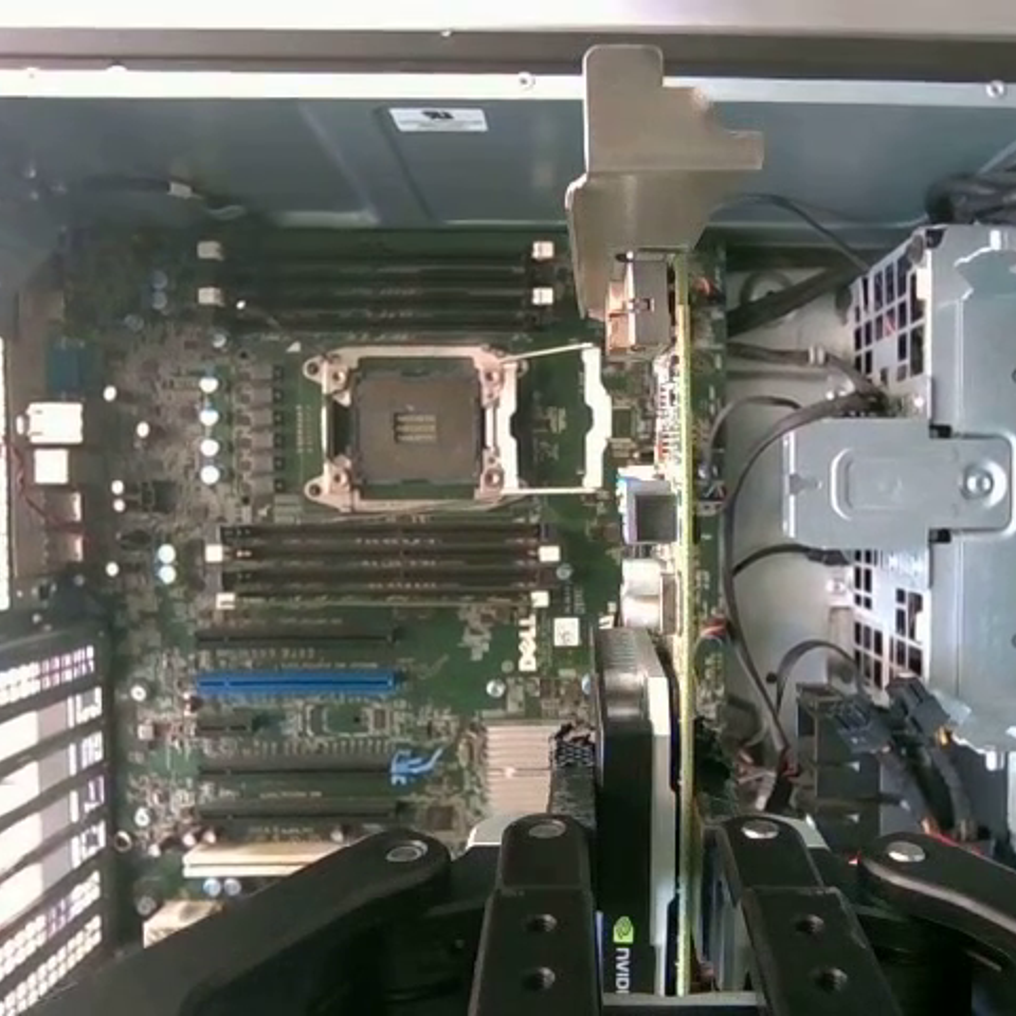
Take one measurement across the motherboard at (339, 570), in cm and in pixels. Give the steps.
Real size ≈ 29.7 cm
Edge pixels: (66, 570), (716, 570)
Apparent size = 716 − 66 = 650 px
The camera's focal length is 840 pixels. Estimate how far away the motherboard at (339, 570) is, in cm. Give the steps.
Distance = focal length × real size / apparent size = 840 × 29.7 / 650 = 38.4 cm
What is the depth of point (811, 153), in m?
0.292
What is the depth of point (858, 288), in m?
0.390
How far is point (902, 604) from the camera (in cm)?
34.0
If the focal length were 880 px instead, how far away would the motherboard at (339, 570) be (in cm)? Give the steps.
Distance = focal length × real size / apparent size = 880 × 29.7 / 650 = 40.2 cm
